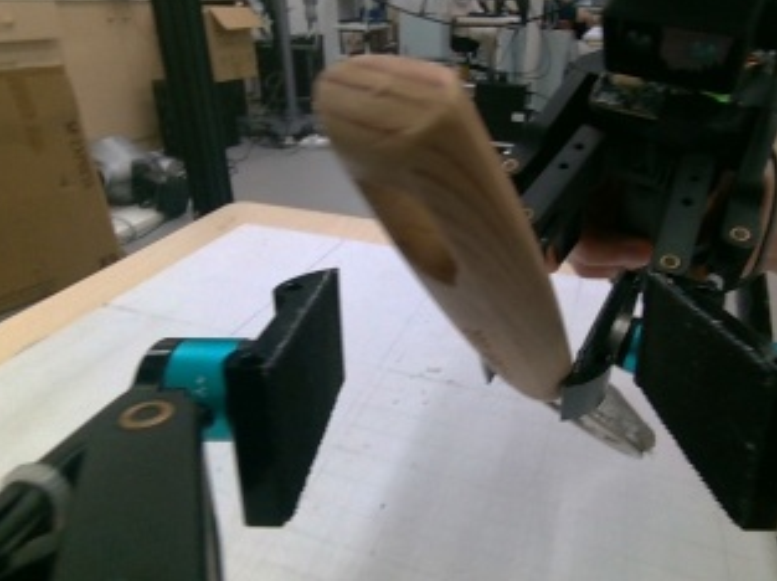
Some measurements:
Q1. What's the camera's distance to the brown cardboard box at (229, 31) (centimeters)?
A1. 298.5cm.

